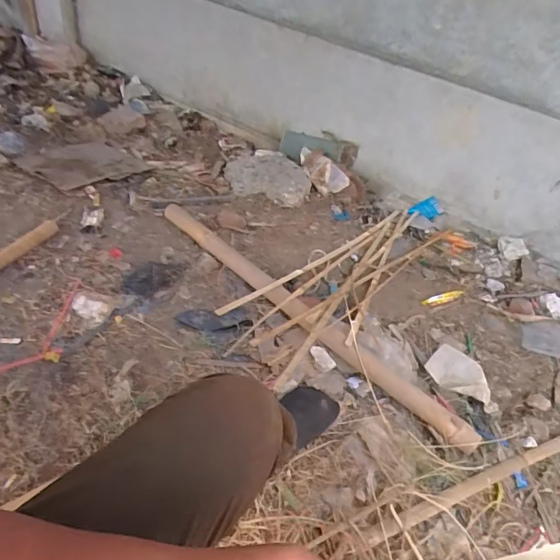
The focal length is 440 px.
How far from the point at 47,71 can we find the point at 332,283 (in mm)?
1416

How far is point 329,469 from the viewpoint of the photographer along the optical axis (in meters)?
0.83

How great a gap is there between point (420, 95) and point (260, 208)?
0.59 meters

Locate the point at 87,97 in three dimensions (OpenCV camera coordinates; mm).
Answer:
(-728, -690, 1678)

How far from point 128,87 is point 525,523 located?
6.081ft

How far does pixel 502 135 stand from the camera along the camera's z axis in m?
1.28

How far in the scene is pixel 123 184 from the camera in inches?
52.67

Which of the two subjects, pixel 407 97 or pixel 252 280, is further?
pixel 407 97

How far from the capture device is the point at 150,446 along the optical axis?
38.1 centimetres

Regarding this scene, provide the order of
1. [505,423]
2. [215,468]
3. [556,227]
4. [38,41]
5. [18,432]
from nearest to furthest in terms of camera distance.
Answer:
[215,468] < [18,432] < [505,423] < [556,227] < [38,41]

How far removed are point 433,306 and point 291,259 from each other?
404mm

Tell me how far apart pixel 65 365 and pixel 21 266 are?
32.6 cm

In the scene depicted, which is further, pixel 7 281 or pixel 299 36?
pixel 299 36

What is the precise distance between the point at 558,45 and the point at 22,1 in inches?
74.34

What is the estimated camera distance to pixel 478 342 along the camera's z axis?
1145 millimetres

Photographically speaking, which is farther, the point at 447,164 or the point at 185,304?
the point at 447,164

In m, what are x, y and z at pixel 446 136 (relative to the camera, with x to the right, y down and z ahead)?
(0.517, -0.446, 1.382)

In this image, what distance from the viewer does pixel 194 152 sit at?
1609 millimetres

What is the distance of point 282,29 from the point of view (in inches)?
56.25

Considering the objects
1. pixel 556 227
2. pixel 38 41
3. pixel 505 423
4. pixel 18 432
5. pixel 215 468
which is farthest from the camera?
pixel 38 41

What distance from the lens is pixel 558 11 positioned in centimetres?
102.2

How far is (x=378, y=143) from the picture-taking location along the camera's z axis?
150.0 cm

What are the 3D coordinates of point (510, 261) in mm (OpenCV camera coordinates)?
(696, -55, 1339)
